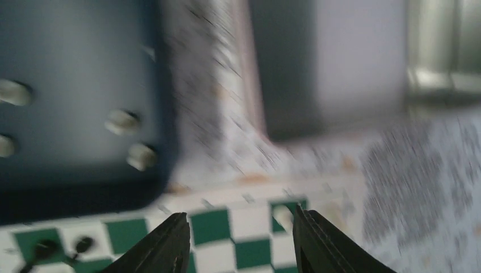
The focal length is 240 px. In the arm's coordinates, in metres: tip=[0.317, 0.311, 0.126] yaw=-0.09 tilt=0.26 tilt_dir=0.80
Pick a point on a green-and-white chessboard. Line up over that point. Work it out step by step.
Green-and-white chessboard: pixel (127, 234)
Where the gripper would land: (225, 147)
Offset right in the image ≈ -0.089 m
Offset up in the image ≈ -0.076 m
Image right, in the arm's axes = (cos(yaw), sin(yaw)) = (cos(-0.09), sin(-0.09)) = (0.996, -0.090)
Image up, in the arm's axes = (-sin(yaw), cos(yaw)) = (0.090, 0.996)
Move = offset right · image right + offset up · image up = -0.089 · (0.996, -0.090) + (-0.076) · (0.090, 0.996) = (-0.095, -0.068) m
Goal = tip + move = (0.317, 0.311) + (-0.095, -0.068) = (0.222, 0.243) m
Length of the move = √((-0.095)² + (-0.068)²) = 0.117 m
Lined up before the move (within 0.02 m)? 0.117 ≥ 0.02, so no
